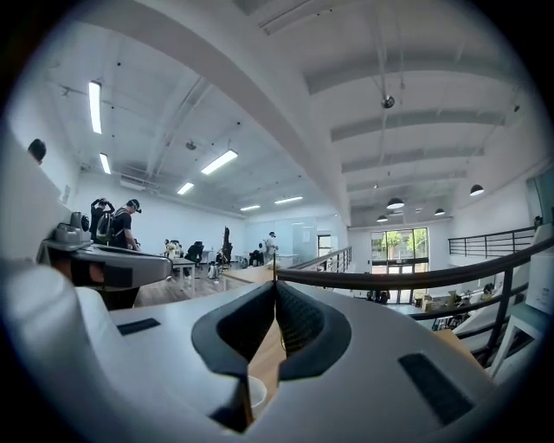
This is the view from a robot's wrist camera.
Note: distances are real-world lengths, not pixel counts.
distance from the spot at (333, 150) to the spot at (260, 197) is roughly 4.3 meters
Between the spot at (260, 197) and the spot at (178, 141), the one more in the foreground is the spot at (178, 141).
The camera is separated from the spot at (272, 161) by 3.9 meters.
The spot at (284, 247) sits 5.7 meters from the camera.
